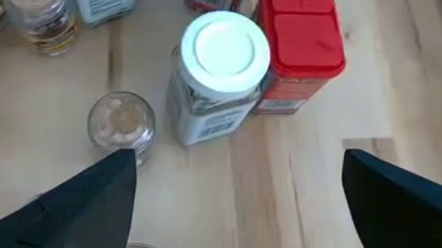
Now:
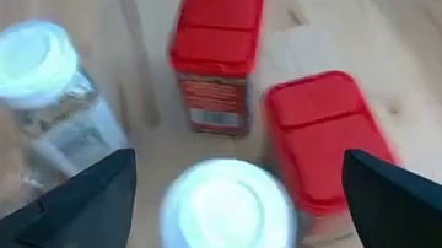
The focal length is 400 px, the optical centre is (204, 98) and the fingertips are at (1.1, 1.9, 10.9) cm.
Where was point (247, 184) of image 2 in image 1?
[246, 32]
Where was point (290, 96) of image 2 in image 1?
out of view
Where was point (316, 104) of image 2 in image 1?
[300, 0]
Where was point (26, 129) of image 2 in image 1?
out of view
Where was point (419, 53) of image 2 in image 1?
out of view
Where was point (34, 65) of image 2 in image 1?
out of view
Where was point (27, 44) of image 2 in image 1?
out of view
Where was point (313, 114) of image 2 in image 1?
[297, 7]
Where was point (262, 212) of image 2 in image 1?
[254, 51]
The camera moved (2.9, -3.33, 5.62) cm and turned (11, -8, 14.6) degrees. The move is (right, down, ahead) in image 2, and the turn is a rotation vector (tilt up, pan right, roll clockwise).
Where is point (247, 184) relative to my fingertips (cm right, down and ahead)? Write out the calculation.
In image 1: (246, 32)
Lens distortion: small
With the camera's turn undone = (246, 32) rotated by (-11, 8, -14.6) degrees = (294, 92)
Shift in y = 92 - 184 = -92 px
Pixels from centre = 92 - 98 = -6 px
Depth = (focal length × move down - pixels from centre × move ahead) / shift = (400 × (-3.33) - (-6) × 5.62) / (-92) = (-1332 - (-33.72)) / (-92) = -1298.28 / (-92) = 14.1 cm
Right of the camera = (x - centre x) × depth / focal length = (247 - 204) × 14.1 / 400 = 1.5 cm
Down from the camera = (y - centre y) × depth / focal length = (184 - 98) × 14.1 / 400 = 3.0 cm
Offset = (right, down, depth) - fingertips = (1.5, 3.0, 14.1) - (1.1, 1.9, 10.9) = (0.4, 1.1, 3.2) cm
Between the fingers? no
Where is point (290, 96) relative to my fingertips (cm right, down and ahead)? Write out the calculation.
In image 1: out of view, so can't triangulate
Depth ≈ 18.8 cm
Right of the camera = (x - centre x) × depth / focal length = (290 - 204) × 18.8 / 400 = 4.0 cm
Down from the camera = (y - centre y) × depth / focal length = (96 - 98) × 18.8 / 400 = -0.1 cm
Offset = (right, down, depth) - fingertips = (4.0, -0.1, 18.8) - (1.1, 1.9, 10.9) = (2.9, -2.0, 7.9) cm
Between the fingers? no
